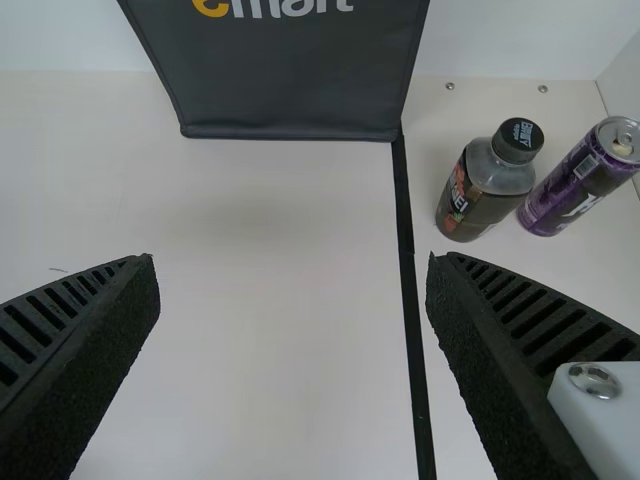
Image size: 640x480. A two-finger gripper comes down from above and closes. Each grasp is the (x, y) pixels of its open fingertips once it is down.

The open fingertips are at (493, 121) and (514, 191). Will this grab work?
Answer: Yes

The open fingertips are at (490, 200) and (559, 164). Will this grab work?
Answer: No

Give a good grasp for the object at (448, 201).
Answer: [[474, 133], [543, 161]]

